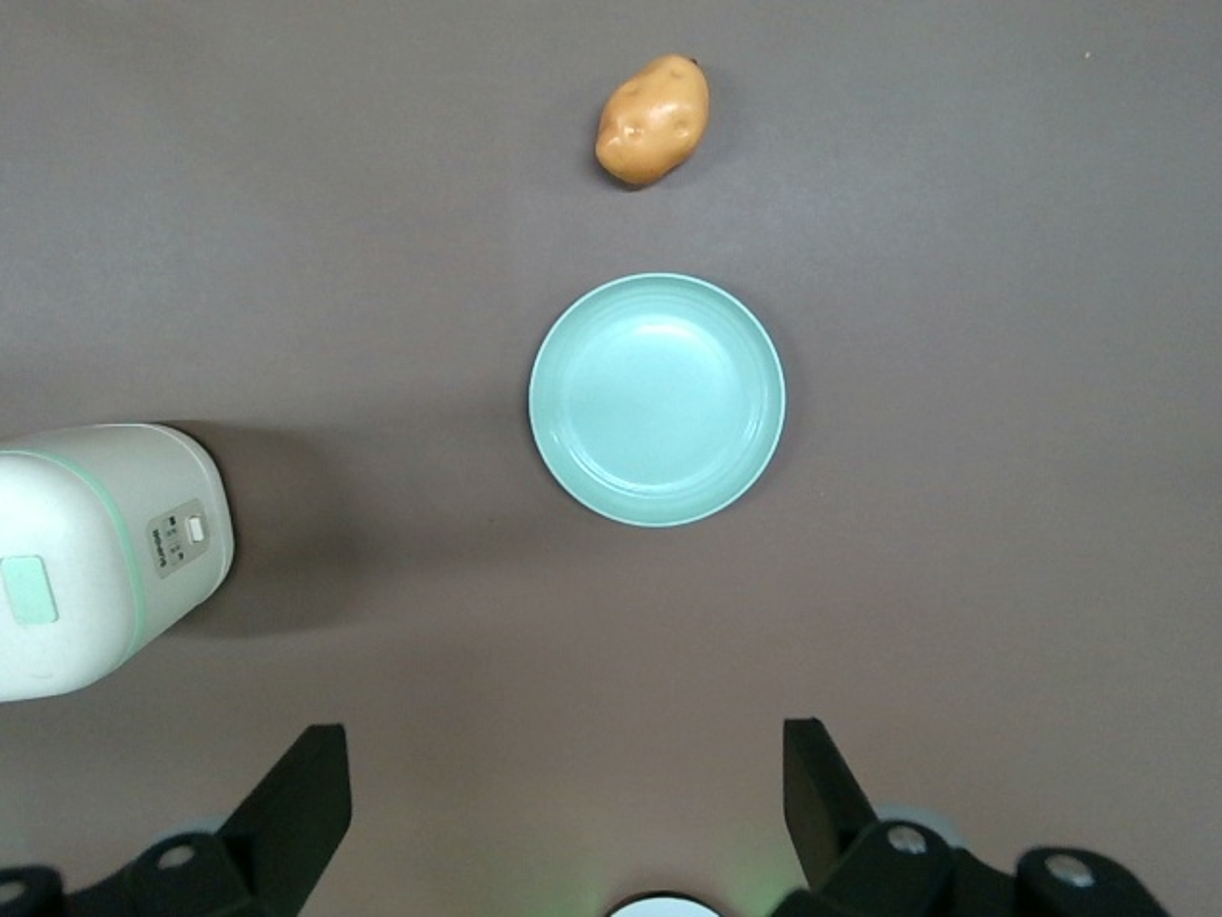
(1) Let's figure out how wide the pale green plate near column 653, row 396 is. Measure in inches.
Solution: Best guess: 7.9 inches.
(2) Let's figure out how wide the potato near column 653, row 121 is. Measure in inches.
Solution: Best guess: 3.6 inches.
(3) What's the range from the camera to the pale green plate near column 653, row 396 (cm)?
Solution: About 58.5 centimetres from the camera.
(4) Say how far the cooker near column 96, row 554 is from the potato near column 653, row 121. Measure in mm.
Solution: My estimate is 458 millimetres.
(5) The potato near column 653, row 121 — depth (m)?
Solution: Around 0.501 metres.
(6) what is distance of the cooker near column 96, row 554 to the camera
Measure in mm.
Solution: I'd say 455 millimetres.
